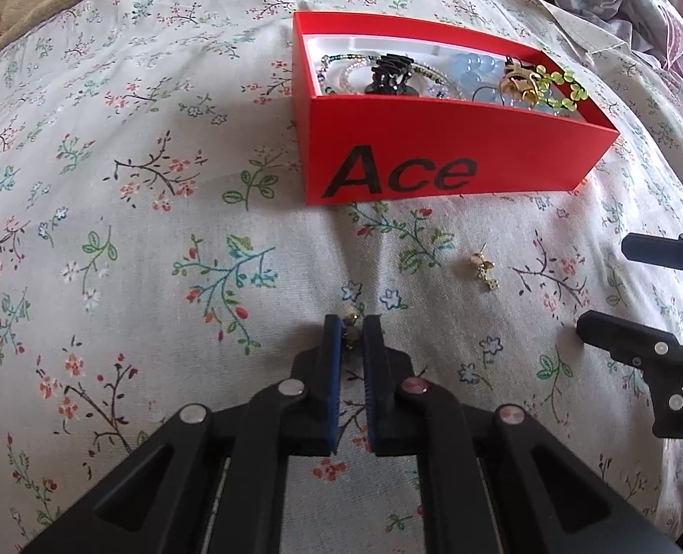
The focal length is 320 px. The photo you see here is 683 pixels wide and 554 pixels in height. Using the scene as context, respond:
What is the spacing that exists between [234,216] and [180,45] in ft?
0.72

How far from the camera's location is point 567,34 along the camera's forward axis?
312 millimetres

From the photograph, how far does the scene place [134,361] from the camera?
4.15 inches

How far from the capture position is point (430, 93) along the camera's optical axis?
129 millimetres

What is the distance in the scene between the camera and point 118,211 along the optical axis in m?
0.12

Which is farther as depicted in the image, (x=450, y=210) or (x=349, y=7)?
(x=349, y=7)

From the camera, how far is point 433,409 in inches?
2.77

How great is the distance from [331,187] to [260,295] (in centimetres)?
5.3

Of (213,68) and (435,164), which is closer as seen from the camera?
(435,164)

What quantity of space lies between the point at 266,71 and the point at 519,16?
0.48 meters

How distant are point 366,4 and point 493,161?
0.32 m

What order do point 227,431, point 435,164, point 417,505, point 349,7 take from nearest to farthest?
point 227,431
point 417,505
point 435,164
point 349,7

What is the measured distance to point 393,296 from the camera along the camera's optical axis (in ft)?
0.43

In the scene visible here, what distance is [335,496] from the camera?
91 mm

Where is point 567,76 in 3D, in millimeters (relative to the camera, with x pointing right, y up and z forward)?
(115, 99, 106)

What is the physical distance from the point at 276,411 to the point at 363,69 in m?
0.15

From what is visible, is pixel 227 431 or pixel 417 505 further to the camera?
pixel 417 505

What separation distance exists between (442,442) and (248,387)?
0.07 metres

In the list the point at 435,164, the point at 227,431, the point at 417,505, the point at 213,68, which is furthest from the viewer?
the point at 213,68

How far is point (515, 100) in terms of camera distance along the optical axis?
128mm

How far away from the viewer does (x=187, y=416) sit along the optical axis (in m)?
0.07

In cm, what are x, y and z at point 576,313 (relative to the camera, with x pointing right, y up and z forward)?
(11.7, -2.2, 12.7)

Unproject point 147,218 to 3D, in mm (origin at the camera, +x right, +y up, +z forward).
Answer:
(-92, 25, 128)
